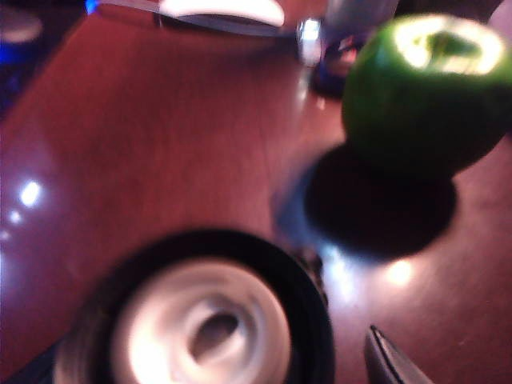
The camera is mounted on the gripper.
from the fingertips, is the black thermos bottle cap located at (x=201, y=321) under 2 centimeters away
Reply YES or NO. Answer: YES
